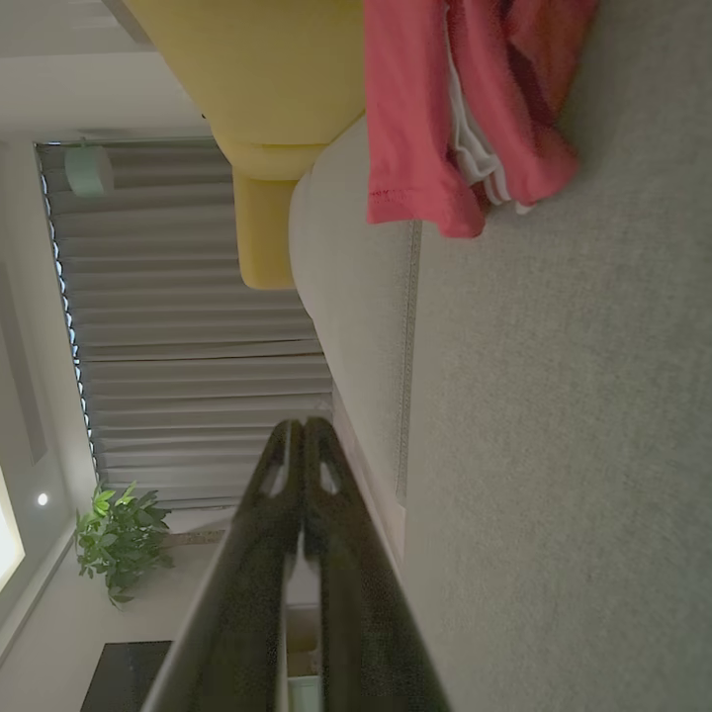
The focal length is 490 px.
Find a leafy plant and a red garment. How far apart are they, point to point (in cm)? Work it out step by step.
Leafy plant: at (120, 532), depth ≈ 333.5 cm
Red garment: at (515, 47), depth ≈ 15.1 cm
Offset across the image ≈ 167.1 cm
Depth offset = 333.5 - 15.1 = 318.4 cm
Distance = √(offset across the image² + depth offset²) = √(167.1² + 318.4²) = 359.6 cm
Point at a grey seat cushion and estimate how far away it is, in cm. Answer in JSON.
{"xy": [352, 255], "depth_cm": 68.4}
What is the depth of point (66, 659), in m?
2.85
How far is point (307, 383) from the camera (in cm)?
394.2
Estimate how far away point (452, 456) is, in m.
0.29
